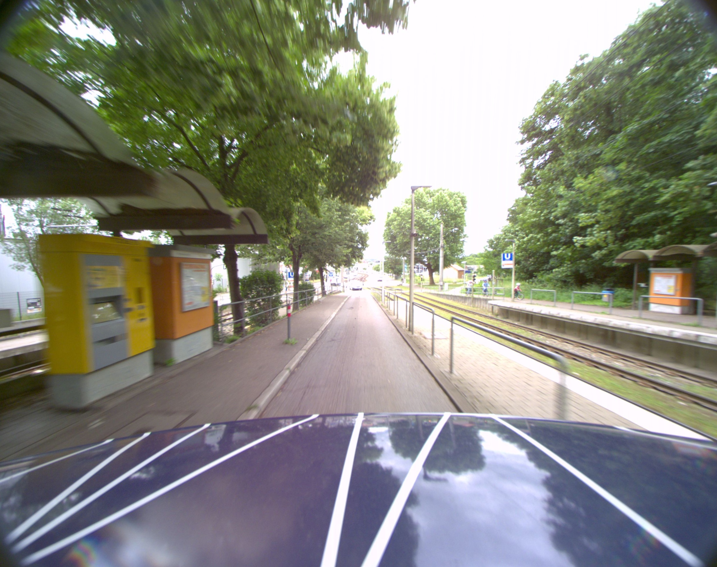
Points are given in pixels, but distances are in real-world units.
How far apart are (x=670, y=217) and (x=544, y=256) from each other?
11.1 metres

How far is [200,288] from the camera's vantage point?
16.1 feet

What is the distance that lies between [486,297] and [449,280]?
49859 millimetres

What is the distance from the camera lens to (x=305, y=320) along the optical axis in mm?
10658

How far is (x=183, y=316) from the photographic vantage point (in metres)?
4.46

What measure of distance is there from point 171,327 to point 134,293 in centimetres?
89

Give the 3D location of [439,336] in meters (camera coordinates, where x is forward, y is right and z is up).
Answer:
(7.92, 2.53, -1.65)

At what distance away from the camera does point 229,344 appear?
7.15 metres

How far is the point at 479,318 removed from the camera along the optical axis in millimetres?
18214

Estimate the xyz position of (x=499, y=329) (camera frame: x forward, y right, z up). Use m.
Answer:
(14.20, 7.88, -2.57)

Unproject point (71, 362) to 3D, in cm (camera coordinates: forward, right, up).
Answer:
(281, -310, -85)

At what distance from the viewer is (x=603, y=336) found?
10.2 meters

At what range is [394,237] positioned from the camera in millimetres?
56697

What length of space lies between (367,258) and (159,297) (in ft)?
72.7

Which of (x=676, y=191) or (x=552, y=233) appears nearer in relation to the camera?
(x=676, y=191)

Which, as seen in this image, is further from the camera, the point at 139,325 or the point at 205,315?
the point at 205,315

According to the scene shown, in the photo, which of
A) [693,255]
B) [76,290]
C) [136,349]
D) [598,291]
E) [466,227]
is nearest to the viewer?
[76,290]

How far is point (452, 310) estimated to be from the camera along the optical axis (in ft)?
74.8

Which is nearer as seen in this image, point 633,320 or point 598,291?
point 633,320

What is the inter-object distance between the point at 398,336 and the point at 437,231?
44220 millimetres

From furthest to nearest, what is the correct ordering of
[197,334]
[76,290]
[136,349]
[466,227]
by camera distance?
1. [466,227]
2. [197,334]
3. [136,349]
4. [76,290]

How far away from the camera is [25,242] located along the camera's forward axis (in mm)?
20651

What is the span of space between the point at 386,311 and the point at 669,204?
478 inches
